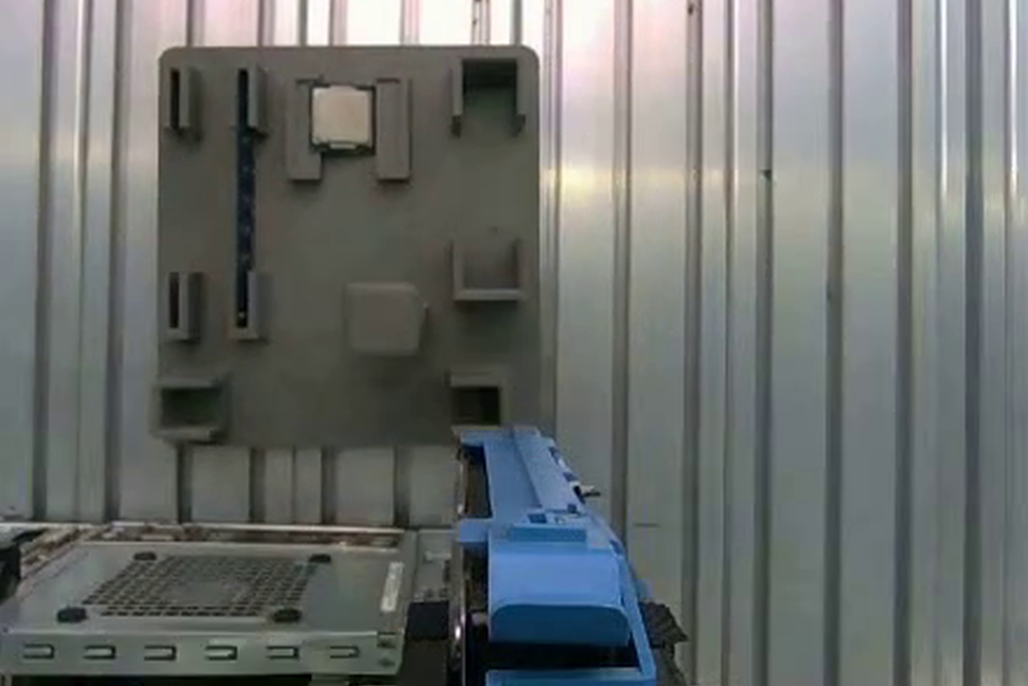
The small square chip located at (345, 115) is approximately 3 cm in width.
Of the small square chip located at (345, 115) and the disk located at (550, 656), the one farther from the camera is the small square chip.
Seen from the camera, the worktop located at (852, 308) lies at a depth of 51 cm.
